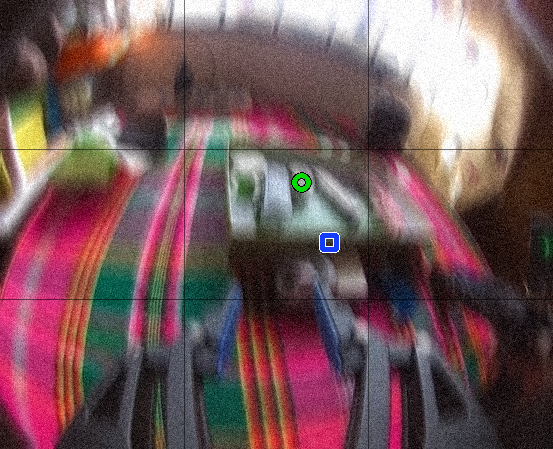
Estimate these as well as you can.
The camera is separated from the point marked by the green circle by 224 millimeters.
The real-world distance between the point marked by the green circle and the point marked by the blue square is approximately 86 millimeters.
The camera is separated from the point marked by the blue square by 165 millimeters.
